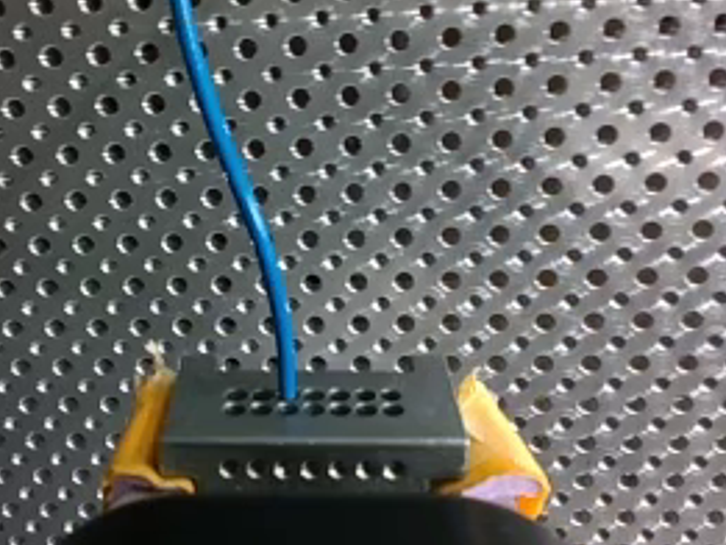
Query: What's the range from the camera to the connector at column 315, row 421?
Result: Approximately 4.7 inches.
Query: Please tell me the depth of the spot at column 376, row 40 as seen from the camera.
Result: About 13.0 inches from the camera.
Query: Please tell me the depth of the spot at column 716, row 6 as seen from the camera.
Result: Maybe 12.7 inches.
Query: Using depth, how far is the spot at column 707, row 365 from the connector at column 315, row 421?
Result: Estimated: 11.7 inches.
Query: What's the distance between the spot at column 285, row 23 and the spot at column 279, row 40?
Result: Best guess: 0.3 inches.
